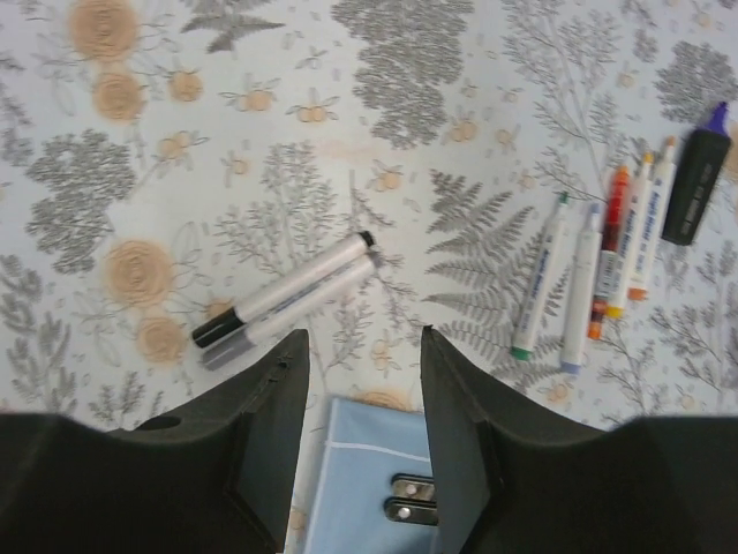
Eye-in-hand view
Looking at this photo, what's the depth of the surface at (695, 509), in mm? Tell me briefly.
Answer:
About 31 millimetres.
From where this photo was taken, how far away is the surface at (220, 105), in mm? Tell me briefly.
Answer:
Around 273 millimetres.
Of the surface at (135, 146) and the surface at (552, 434), which has the smaller depth? Tell me briefly.
Answer:
The closer one is the surface at (552, 434).
I'd like the distance from the camera to the surface at (540, 105). Report lengths in mm. Tell me briefly.
Answer:
Depth: 296 millimetres.
depth of the surface at (6, 170)
Report lengths in mm. Tell me briefly.
Answer:
Estimated at 260 millimetres.
Depth to the surface at (453, 478), please. Report lengths in mm. Tell me briefly.
Answer:
The depth is 92 millimetres.
